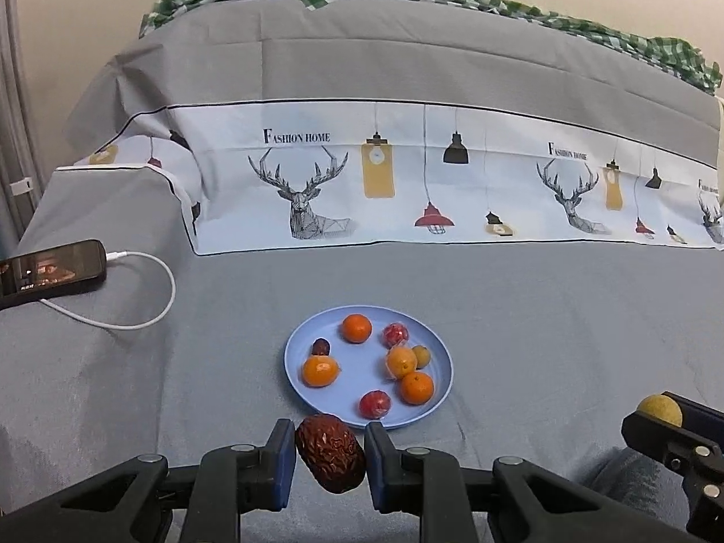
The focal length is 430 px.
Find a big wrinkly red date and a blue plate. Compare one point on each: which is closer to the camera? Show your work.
Big wrinkly red date: at (332, 452), depth ~ 13.4 cm
Blue plate: at (299, 381), depth ~ 48.4 cm
Depths: 13.4 < 48.4
Closer: big wrinkly red date
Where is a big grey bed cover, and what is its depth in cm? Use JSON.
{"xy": [242, 312], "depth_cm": 58.8}
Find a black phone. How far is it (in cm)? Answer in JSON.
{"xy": [33, 278], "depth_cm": 33.9}
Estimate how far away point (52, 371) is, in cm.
28.9
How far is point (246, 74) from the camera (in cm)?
67.9
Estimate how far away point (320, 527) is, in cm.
36.8
